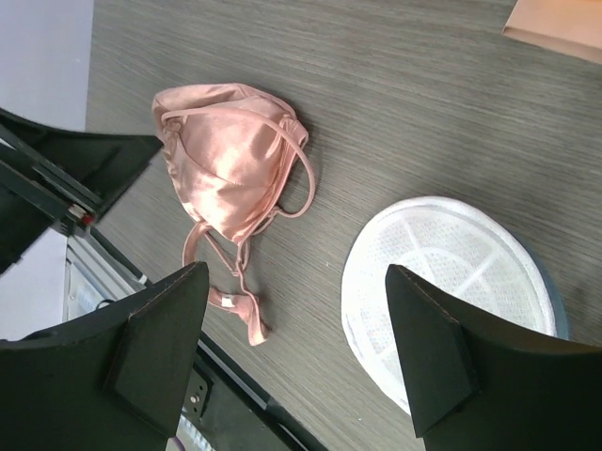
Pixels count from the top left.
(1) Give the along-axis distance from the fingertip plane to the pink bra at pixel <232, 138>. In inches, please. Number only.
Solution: 7.2
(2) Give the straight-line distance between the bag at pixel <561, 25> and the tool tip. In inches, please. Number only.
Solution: 7.1
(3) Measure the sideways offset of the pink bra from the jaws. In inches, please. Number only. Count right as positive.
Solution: -2.3
